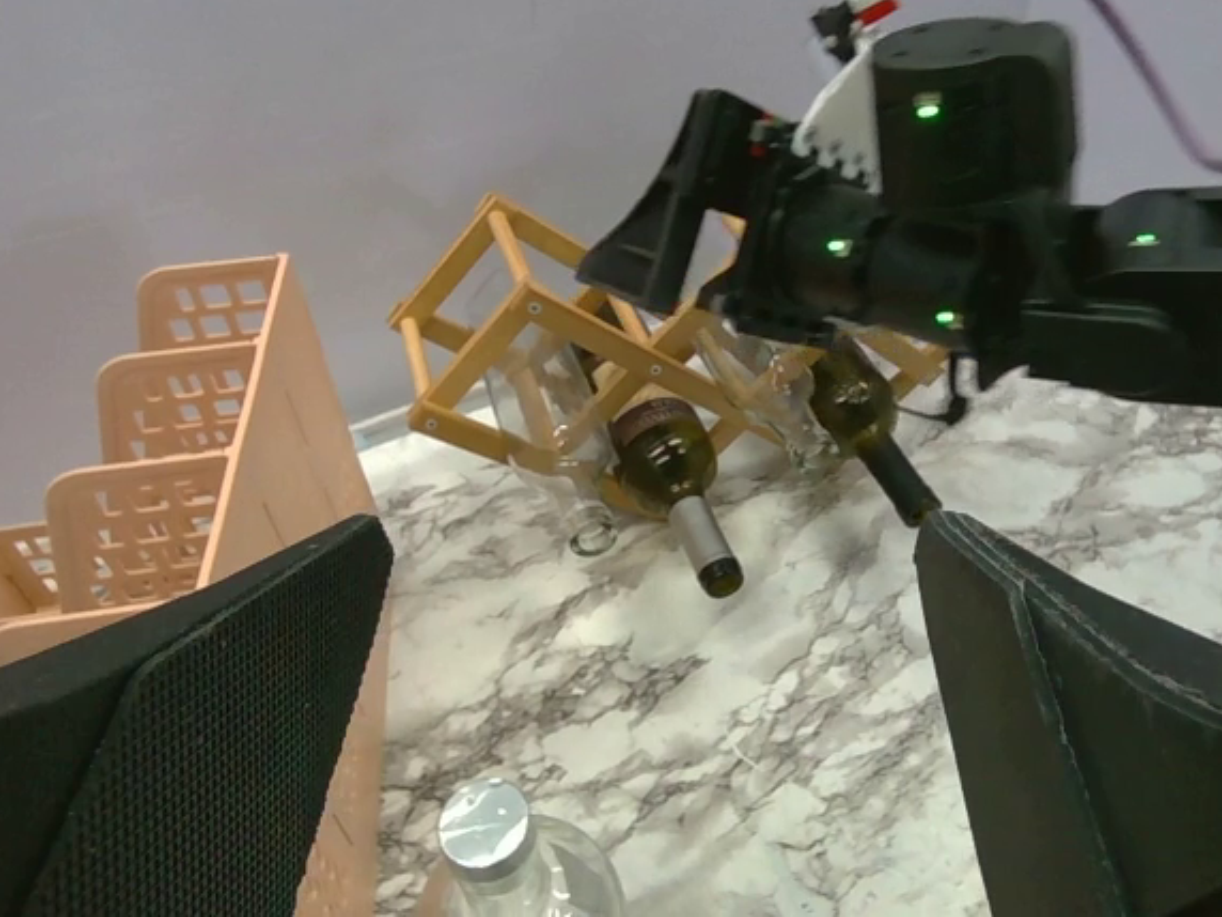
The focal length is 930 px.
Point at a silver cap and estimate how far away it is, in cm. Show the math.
Position in the image: (483, 826)
Edge pixels: (438, 839), (530, 821)
Size in pixels = sqrt((530 - 438)**2 + (839 - 821)**2) = 94 px
Actual size ~ 3.2 cm
Distance from the camera = focal length * actual size / size in pixels = 930 * 3.2 / 94 = 31.7 cm
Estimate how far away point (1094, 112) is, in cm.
92.1
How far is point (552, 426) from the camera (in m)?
0.629
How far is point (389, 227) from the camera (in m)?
0.731
